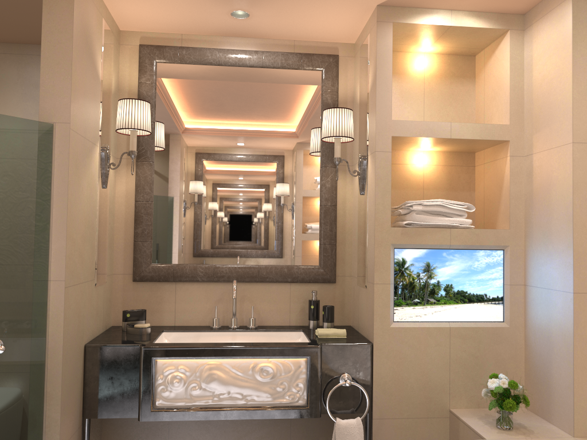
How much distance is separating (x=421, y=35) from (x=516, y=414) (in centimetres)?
193

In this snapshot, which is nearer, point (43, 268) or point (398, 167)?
point (398, 167)

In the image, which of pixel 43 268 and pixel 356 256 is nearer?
pixel 356 256

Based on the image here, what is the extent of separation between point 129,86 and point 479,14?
1888 mm

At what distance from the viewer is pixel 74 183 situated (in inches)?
83.5

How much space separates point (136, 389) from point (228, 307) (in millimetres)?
706

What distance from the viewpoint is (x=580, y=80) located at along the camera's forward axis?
218 centimetres

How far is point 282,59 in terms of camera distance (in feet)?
9.49

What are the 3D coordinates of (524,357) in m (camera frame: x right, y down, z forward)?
(1.14, 0.68, 2.50)

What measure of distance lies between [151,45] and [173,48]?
0.12 metres

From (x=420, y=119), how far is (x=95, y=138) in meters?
1.73

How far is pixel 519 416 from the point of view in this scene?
2361mm

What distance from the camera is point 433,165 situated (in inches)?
113

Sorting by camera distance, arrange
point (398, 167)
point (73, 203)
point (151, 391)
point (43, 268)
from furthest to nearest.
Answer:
point (43, 268) > point (398, 167) > point (151, 391) > point (73, 203)

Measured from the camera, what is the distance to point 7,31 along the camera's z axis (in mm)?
2882

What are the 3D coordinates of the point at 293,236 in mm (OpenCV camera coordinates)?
(2, 93, 2884)

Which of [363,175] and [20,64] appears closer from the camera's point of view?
[363,175]

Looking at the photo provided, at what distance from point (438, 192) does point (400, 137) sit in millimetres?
543

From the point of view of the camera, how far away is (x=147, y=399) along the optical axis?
89.0 inches

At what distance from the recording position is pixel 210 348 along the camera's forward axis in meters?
2.30

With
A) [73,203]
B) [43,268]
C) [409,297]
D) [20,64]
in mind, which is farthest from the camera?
[43,268]

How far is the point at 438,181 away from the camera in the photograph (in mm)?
2879

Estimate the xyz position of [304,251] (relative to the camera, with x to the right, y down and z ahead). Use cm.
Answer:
(6, 18, 289)
